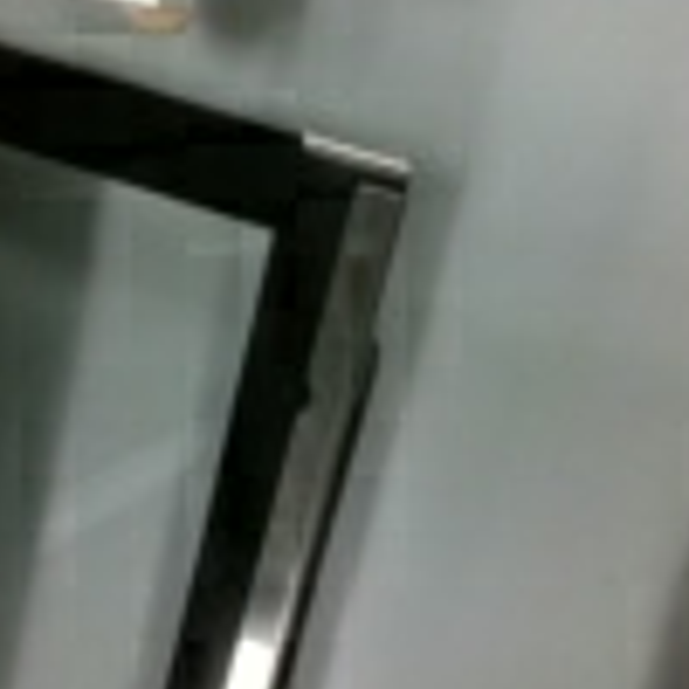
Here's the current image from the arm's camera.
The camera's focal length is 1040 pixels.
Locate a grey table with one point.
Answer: (582, 444)
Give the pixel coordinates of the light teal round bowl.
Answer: Not visible.
